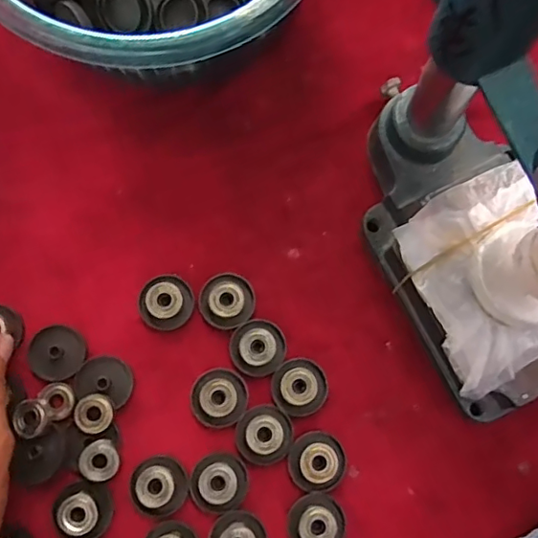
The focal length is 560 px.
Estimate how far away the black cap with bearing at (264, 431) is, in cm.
32.2
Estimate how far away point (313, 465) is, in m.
0.312
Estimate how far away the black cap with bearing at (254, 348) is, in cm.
33.1
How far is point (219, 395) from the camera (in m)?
0.318
